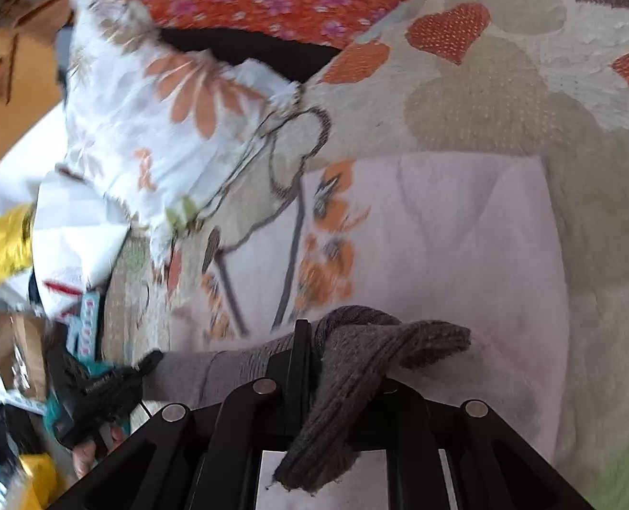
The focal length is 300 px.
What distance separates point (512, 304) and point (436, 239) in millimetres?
59

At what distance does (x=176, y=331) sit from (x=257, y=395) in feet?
1.39

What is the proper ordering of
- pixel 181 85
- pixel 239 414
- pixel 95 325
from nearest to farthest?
pixel 239 414
pixel 181 85
pixel 95 325

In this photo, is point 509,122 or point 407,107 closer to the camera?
point 509,122

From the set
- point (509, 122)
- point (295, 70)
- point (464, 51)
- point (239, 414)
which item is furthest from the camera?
point (295, 70)

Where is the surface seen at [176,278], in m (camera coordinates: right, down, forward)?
(-0.247, 0.043, 0.488)

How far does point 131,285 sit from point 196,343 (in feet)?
1.55

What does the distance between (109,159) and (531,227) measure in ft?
1.90

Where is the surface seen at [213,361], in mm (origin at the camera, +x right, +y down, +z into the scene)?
(-67, 71, 180)

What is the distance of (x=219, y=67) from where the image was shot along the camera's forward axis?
33.1 centimetres

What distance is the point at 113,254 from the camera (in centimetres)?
69.9

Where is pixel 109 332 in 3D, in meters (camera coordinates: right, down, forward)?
(-0.563, 0.212, 0.647)

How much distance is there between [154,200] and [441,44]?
466 mm

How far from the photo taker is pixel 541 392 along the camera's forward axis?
100 millimetres

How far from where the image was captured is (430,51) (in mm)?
198

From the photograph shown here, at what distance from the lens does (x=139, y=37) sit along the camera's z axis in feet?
0.85

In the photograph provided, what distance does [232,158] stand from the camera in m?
0.39

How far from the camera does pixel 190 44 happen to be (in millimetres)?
306

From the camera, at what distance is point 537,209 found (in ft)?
0.42

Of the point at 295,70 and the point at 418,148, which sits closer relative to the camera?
the point at 418,148

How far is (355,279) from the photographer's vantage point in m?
0.20

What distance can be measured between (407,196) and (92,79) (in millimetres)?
461
